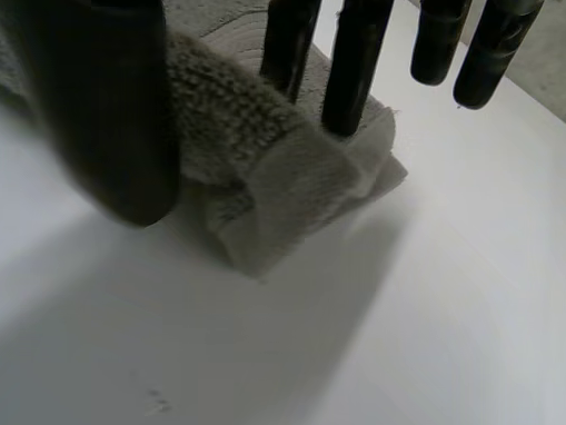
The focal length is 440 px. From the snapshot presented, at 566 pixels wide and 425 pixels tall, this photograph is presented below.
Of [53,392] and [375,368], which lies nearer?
[53,392]

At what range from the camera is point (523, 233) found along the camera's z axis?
0.897 ft

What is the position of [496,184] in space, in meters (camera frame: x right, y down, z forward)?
(0.153, -0.020, 0.307)

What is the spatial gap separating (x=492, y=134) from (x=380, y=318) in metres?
0.293

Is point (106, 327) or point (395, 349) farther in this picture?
point (395, 349)

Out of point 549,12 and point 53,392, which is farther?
point 549,12

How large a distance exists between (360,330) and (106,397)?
0.085 m

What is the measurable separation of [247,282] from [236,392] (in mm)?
35

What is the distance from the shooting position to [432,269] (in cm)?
19.9

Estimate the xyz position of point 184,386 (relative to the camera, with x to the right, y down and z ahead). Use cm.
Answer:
(-2.6, 4.6, 11.8)

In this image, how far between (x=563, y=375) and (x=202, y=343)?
175mm

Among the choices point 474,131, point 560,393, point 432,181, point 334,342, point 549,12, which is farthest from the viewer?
point 549,12

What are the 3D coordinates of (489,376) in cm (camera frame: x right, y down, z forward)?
(8.3, 6.6, 17.4)

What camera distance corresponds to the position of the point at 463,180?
0.939ft

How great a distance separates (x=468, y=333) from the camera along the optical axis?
0.184 m

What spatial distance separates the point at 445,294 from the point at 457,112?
244 millimetres

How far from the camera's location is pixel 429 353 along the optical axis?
16.5cm

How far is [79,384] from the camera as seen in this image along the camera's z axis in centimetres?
10.8

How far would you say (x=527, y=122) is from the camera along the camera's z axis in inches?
19.20

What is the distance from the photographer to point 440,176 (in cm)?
27.5

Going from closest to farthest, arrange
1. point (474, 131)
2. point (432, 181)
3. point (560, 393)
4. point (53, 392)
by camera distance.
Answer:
point (53, 392) → point (560, 393) → point (432, 181) → point (474, 131)

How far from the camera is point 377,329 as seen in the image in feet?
0.524

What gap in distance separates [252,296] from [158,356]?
1.40 inches
